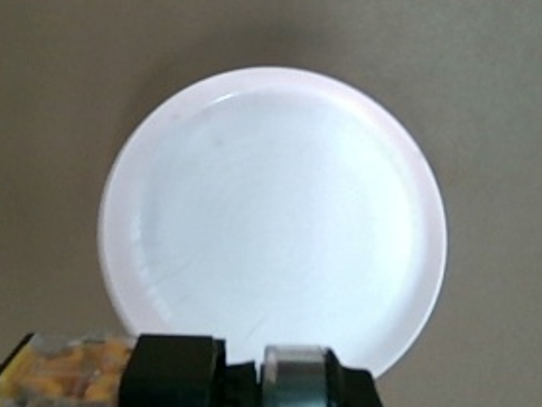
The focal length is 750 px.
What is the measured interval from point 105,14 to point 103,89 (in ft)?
0.139

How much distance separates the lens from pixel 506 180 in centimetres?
40.4

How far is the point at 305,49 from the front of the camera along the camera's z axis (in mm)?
400

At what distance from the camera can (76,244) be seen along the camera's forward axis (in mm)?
432

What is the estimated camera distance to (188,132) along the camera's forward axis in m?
0.409

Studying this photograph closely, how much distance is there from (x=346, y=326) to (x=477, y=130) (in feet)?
0.420

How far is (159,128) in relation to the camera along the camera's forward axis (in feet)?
1.326

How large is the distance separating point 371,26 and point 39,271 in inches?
9.29

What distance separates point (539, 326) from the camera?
1.370 ft

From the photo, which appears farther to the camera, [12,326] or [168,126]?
[12,326]

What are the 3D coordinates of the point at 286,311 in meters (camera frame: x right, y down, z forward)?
(0.008, 0.059, 0.424)

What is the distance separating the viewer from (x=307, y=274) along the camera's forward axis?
419mm

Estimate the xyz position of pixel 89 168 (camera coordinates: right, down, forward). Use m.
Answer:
(-0.104, -0.020, 0.423)

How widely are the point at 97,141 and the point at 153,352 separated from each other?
28.5 cm

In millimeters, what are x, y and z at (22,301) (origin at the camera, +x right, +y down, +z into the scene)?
(-148, 58, 441)

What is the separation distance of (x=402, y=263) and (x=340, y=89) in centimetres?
9.9

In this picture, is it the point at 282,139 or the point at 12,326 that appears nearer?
the point at 282,139

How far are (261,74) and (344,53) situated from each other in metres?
0.047

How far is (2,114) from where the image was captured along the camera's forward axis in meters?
0.421

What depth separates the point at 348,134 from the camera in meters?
0.400
